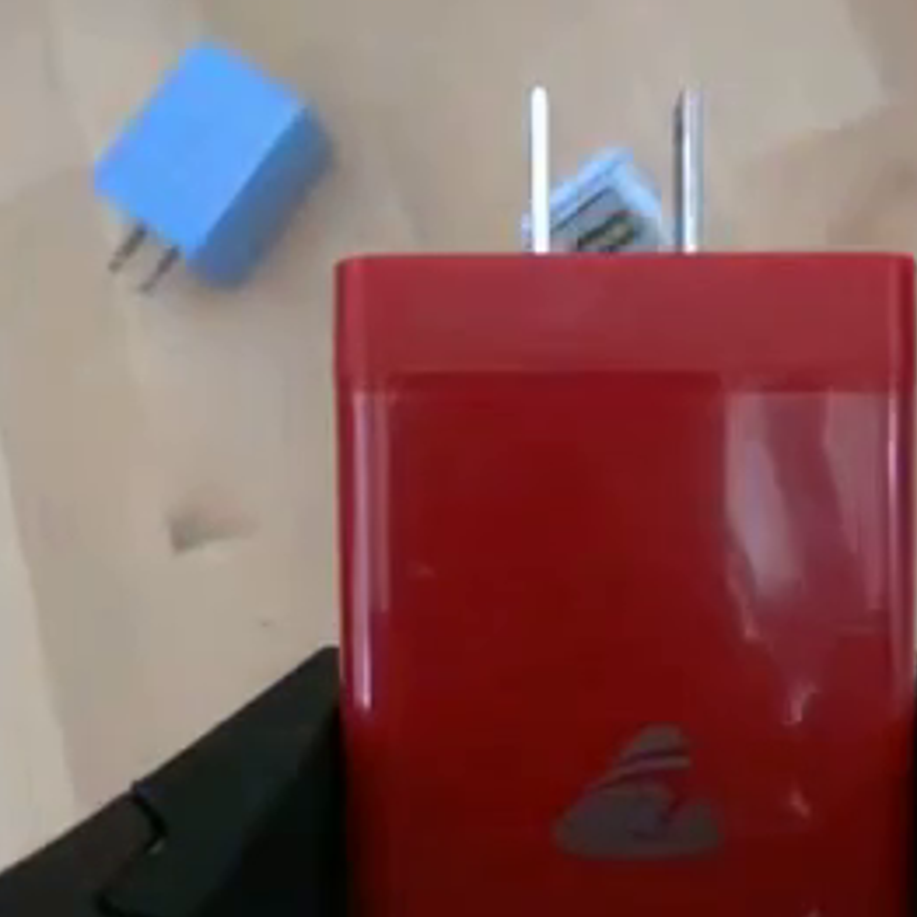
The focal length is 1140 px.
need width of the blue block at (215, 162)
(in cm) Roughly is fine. 5 cm
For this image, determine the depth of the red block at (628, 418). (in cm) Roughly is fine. 8 cm
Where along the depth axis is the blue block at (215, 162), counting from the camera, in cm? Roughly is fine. 32 cm
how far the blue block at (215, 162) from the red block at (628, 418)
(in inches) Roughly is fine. 10 in
